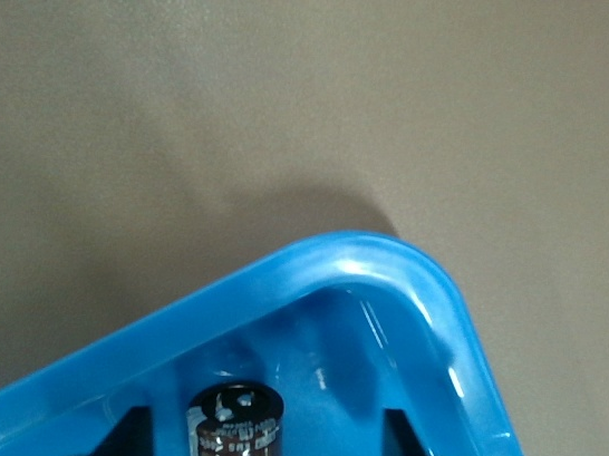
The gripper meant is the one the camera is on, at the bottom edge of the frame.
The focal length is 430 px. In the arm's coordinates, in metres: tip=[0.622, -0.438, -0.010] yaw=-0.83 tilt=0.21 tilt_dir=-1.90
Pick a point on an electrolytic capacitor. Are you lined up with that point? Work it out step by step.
Electrolytic capacitor: at (237, 452)
Going straight down, the gripper lands at: (267, 435)
Gap right in the image ≈ -0.009 m
Gap up in the image ≈ 0.019 m, after correcting for the viewing angle (in raw pixels, the point is below the landing spot)
Image right, in the arm's axes = (cos(yaw), sin(yaw)) = (cos(-0.83), sin(-0.83)) = (0.675, -0.738)
Image up, in the arm's axes = (-sin(yaw), cos(yaw)) = (0.738, 0.675)
Move = gap right × image right + gap up × image up = -0.009 × (0.675, -0.738) + 0.019 × (0.738, 0.675) = (0.008, 0.019) m
Target = tip + move = (0.622, -0.438) + (0.008, 0.019) = (0.630, -0.419) m
Distance to move = √(0.008² + 0.019²) = 0.021 m
Lined up (within 0.02 m)? 0.021 ≥ 0.02, so no
